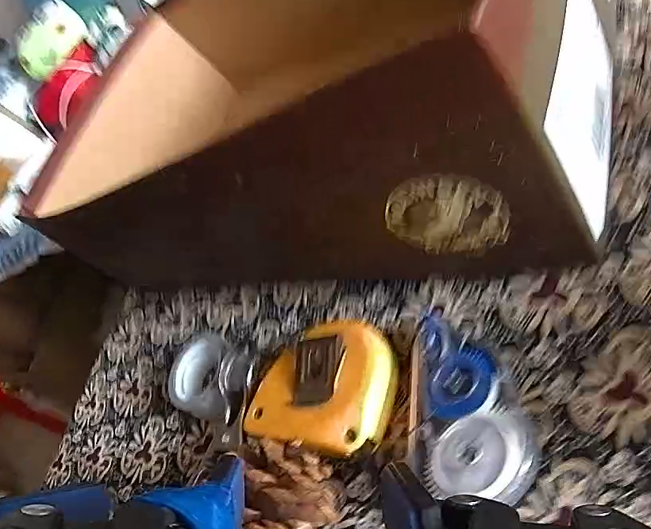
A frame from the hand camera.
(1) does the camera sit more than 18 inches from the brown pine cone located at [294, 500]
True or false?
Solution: false
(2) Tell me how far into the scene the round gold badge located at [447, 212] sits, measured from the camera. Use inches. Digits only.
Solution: 7.6
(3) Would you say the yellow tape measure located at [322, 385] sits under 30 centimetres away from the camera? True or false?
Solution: true
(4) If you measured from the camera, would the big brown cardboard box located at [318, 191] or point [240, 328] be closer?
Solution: big brown cardboard box located at [318, 191]
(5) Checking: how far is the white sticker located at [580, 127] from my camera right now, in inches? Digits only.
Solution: 7.2
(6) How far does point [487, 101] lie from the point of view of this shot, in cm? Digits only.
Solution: 14.8
